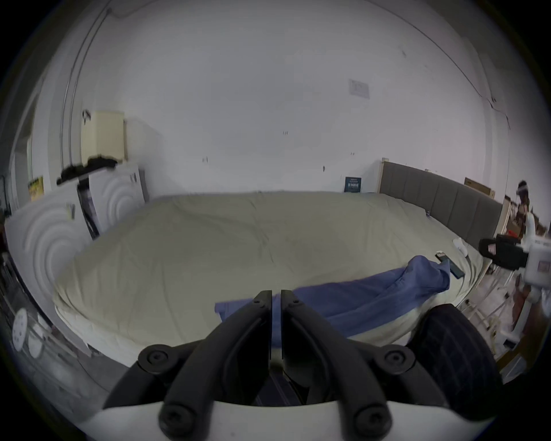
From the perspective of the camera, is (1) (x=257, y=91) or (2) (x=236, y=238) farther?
(1) (x=257, y=91)

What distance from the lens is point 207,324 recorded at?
284 millimetres

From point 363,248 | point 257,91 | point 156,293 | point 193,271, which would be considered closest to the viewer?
point 156,293

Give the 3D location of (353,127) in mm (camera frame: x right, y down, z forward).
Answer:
(687, -819, 1171)

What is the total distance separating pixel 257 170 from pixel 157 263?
1.032m

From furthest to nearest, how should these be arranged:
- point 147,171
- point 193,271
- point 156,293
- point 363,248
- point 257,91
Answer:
point 147,171, point 257,91, point 363,248, point 193,271, point 156,293

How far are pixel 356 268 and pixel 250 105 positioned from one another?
4.184 feet

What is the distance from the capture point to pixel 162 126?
1006 mm

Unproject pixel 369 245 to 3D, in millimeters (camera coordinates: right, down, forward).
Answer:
(363, 94, 561)

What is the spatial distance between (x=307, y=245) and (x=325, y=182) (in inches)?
38.32

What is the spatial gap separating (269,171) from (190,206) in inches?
26.96

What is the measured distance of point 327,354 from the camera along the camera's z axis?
45 mm

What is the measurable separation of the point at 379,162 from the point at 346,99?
2.218 ft

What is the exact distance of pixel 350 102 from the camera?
1.072 m

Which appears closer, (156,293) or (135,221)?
(156,293)

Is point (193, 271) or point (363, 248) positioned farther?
point (363, 248)

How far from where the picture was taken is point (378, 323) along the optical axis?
267 millimetres

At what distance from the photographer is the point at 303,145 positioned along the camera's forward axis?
121.9 centimetres

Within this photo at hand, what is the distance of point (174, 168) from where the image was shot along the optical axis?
3.863 feet

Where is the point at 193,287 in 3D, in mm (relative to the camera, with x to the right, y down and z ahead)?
(-214, 175, 370)

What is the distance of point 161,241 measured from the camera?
1.796ft

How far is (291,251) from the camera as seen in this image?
1.748 feet

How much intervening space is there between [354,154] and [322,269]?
124.9 cm
